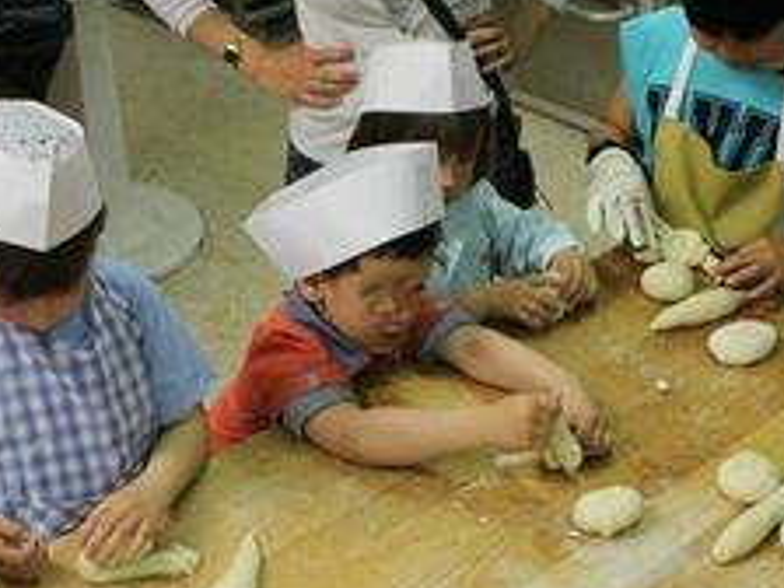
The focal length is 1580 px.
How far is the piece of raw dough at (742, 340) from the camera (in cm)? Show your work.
Edges: (706, 342), (778, 342)
Actual size ≈ 7.6 cm
Size in pixels = 778 - 706 = 72 px
Depth = focal length * actual size / size in pixels = 1580 * 7.6 / 72 = 166.8 cm
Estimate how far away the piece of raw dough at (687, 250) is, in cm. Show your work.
Edges: (660, 242), (712, 252)
Actual size ≈ 6.2 cm
Size in pixels = sqrt((712 - 660)^2 + (252 - 242)^2) = 53 px
Depth = focal length * actual size / size in pixels = 1580 * 6.2 / 53 = 184.8 cm
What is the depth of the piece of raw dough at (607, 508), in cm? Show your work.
Edges: (570, 510), (644, 510)
Actual size ≈ 6.7 cm
Size in pixels = 644 - 570 = 74 px
Depth = focal length * actual size / size in pixels = 1580 * 6.7 / 74 = 143.1 cm
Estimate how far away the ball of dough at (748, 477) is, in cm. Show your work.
Edges: (714, 477), (781, 477)
Actual size ≈ 6.2 cm
Size in pixels = 781 - 714 = 67 px
Depth = focal length * actual size / size in pixels = 1580 * 6.2 / 67 = 146.2 cm
